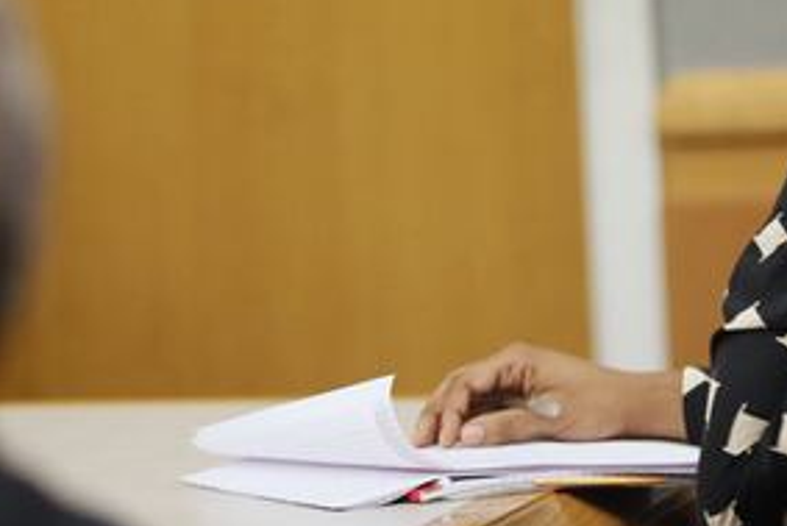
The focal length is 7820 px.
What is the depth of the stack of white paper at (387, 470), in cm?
493.5
